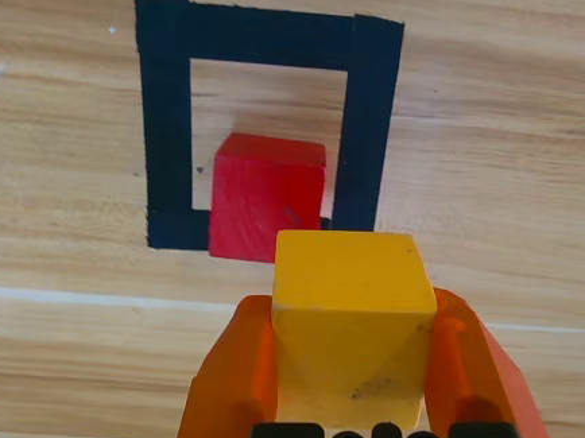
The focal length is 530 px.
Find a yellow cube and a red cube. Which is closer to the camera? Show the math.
Yellow cube: at (345, 310), depth ≈ 12.1 cm
Red cube: at (266, 197), depth ≈ 19.0 cm
Compare the depths: 12.1 < 19.0
Closer to the camera: yellow cube
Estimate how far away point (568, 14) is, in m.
0.20
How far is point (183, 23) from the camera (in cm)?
20.0
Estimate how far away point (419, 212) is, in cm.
23.6
